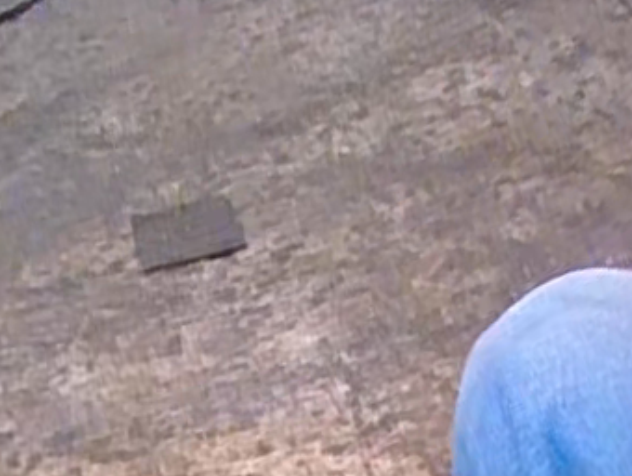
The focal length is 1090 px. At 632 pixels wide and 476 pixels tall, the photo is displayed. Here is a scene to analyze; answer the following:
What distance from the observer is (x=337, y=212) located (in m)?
1.230

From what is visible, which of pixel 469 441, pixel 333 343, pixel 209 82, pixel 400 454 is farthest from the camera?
pixel 209 82

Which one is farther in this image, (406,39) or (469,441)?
(406,39)

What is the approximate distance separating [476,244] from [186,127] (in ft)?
1.376

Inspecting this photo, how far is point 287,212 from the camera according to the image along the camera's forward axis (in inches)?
48.38

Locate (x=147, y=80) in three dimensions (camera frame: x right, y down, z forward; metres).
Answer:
(-0.225, -0.210, 1.439)

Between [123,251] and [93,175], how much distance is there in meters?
0.138

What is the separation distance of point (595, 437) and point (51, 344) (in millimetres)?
750

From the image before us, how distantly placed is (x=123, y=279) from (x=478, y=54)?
0.662 m

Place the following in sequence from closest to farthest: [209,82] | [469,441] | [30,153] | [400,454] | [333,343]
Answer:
[469,441] → [400,454] → [333,343] → [30,153] → [209,82]

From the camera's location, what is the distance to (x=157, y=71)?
57.27 inches

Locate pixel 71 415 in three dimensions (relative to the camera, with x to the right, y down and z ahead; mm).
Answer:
(-225, 163, 1004)

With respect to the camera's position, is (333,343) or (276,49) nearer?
(333,343)

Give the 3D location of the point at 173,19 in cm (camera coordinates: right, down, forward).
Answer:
(-20.0, -30.7, 151.5)

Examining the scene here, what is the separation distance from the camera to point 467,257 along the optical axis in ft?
3.802

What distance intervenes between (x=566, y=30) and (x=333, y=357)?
0.739m

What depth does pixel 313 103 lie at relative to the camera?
1.395m

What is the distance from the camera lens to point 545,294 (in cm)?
45.8

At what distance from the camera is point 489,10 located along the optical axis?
63.65 inches

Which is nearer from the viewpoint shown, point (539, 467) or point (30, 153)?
point (539, 467)

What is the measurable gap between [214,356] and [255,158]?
1.088ft

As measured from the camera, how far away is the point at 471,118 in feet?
4.557

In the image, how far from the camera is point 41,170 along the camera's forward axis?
4.172ft
